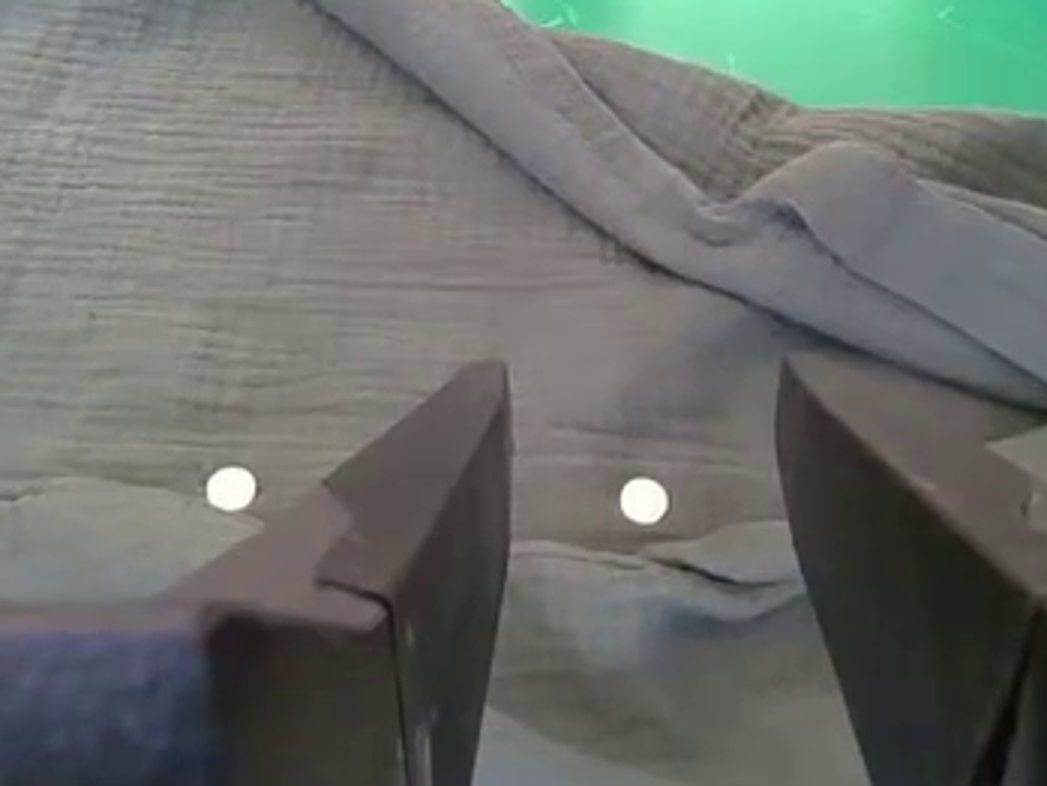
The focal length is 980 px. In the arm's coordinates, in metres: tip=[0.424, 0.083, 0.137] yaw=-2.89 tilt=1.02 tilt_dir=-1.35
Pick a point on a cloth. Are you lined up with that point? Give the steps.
Cloth: pixel (103, 193)
Spot straight below the gripper: (560, 708)
Gap right in the image ≈ -0.136 m
Gap up in the image ≈ 0.140 m
Image right, in the arm's axes = (cos(yaw), sin(yaw)) = (cos(-2.89), sin(-2.89)) = (-0.969, -0.249)
Image up, in the arm's axes = (-sin(yaw), cos(yaw)) = (0.249, -0.969)
Move = gap right · image right + gap up · image up = -0.136 · (-0.969, -0.249) + 0.140 · (0.249, -0.969) = (0.167, -0.102) m
New position = tip + move = (0.424, 0.083) + (0.167, -0.102) = (0.591, -0.019) m
Length of the move = √(0.167² + (-0.102)²) = 0.196 m
Lined up (within 0.02 m)? 0.196 ≥ 0.02, so no
